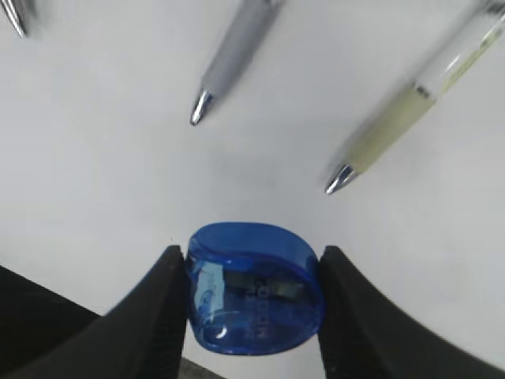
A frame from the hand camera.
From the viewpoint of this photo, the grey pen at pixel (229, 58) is 5.9 inches away.
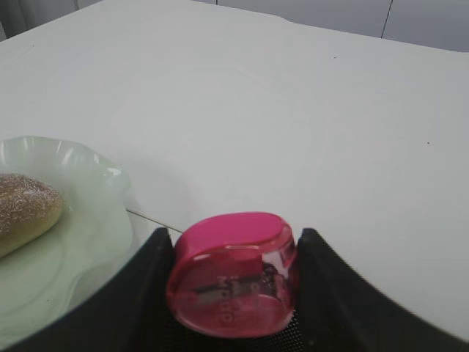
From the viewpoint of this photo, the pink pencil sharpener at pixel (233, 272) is 4.0 inches away.
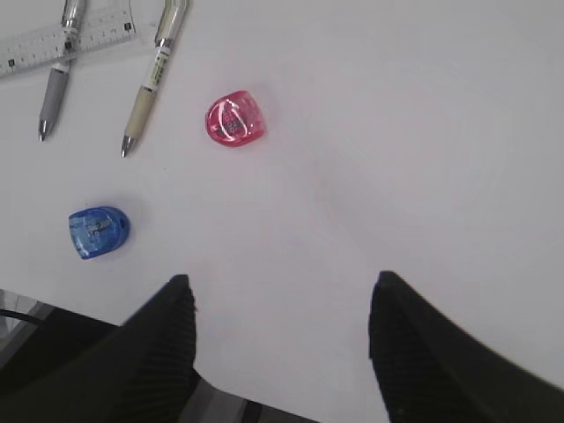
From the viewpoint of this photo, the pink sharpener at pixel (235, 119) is 12.5 inches away.
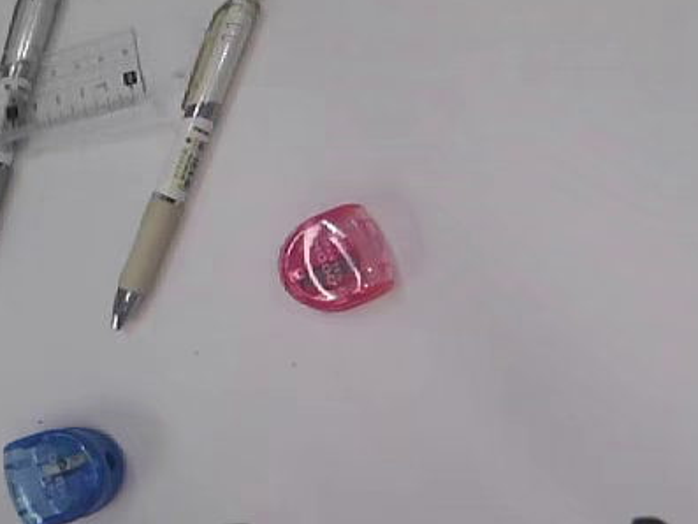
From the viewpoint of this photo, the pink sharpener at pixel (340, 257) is 12.7 inches away.
